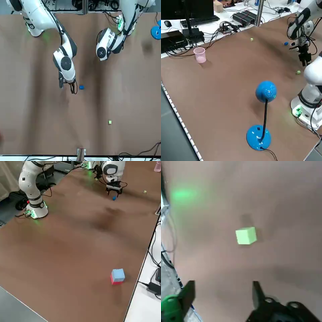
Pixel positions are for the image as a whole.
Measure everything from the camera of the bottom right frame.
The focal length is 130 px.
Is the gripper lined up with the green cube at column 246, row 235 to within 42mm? no
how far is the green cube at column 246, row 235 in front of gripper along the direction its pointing around 2.6cm
